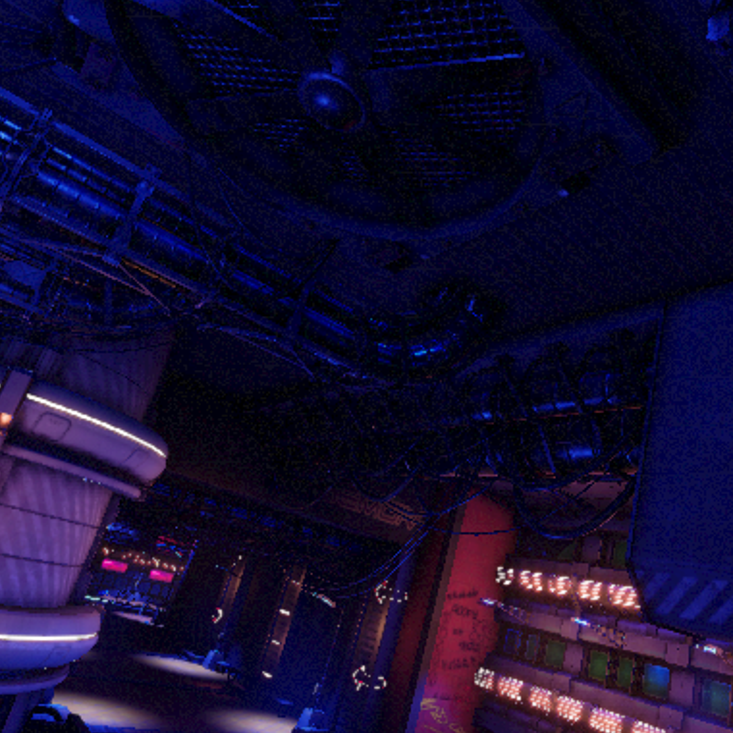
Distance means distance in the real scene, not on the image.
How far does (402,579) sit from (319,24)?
26032 mm

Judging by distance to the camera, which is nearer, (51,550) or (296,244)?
(296,244)

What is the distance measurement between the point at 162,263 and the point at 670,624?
29.3 feet

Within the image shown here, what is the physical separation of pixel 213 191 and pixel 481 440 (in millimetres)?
8257

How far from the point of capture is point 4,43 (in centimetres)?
766

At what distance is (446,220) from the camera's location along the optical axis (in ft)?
28.2

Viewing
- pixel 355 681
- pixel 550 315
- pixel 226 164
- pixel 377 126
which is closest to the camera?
pixel 377 126

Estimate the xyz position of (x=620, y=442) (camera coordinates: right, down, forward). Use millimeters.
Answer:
(5138, 1554, 11753)

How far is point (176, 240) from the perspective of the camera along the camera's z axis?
29.6ft

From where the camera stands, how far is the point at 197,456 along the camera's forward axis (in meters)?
24.5

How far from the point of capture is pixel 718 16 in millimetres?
2634

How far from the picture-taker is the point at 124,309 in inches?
516

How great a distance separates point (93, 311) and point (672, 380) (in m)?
10.7

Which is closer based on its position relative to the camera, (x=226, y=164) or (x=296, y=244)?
(x=226, y=164)

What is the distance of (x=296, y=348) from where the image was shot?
9758mm

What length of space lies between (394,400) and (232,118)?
34.9 feet

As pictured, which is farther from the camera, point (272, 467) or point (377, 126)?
point (272, 467)

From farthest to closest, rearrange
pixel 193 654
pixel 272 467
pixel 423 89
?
pixel 193 654
pixel 272 467
pixel 423 89

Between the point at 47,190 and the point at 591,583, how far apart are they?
78.1ft

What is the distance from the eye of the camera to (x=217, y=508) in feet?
92.1

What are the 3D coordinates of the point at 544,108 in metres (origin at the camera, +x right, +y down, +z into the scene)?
(1.76, -2.46, 5.94)

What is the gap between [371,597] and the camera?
2992cm

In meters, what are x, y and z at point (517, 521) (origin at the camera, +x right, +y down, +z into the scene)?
(7.78, 7.93, 30.01)
